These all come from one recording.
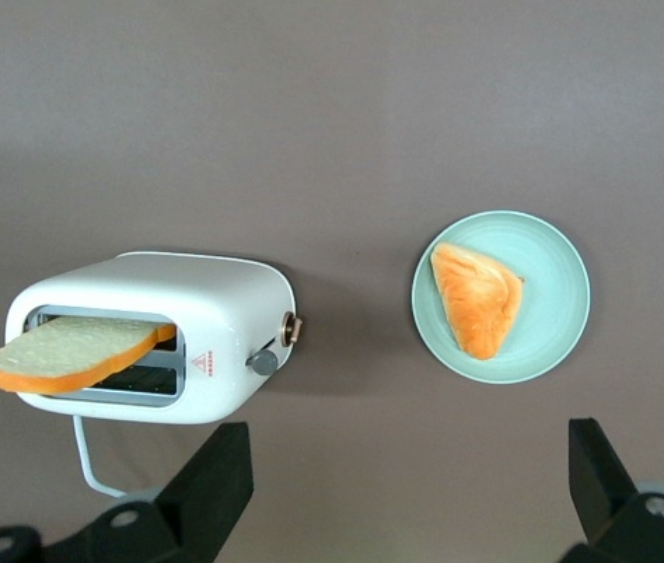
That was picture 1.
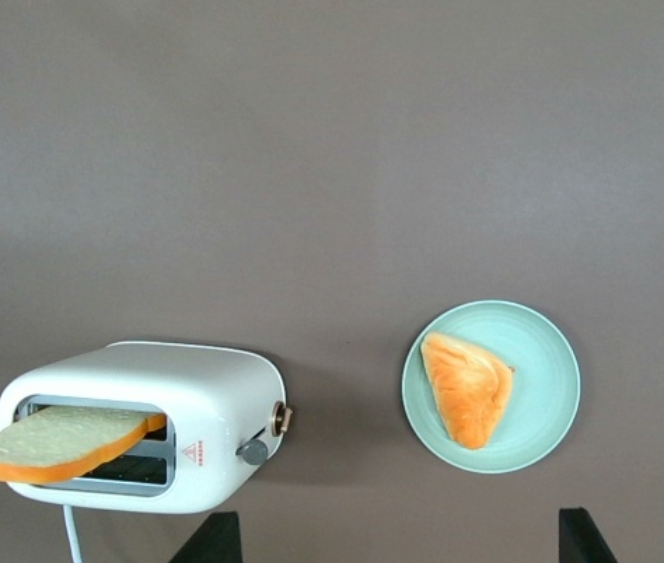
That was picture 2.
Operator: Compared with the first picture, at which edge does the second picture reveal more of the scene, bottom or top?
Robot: Top.
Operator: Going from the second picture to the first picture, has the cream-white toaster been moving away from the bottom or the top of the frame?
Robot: The bottom.
